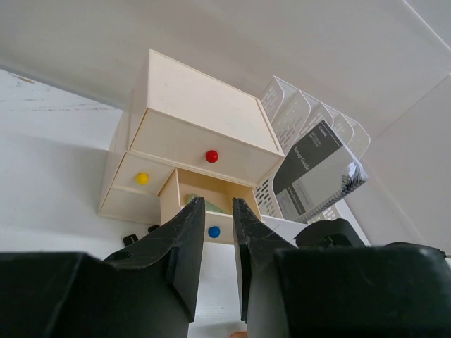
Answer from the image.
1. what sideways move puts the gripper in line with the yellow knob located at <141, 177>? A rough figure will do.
12 cm to the left
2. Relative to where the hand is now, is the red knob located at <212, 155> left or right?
left
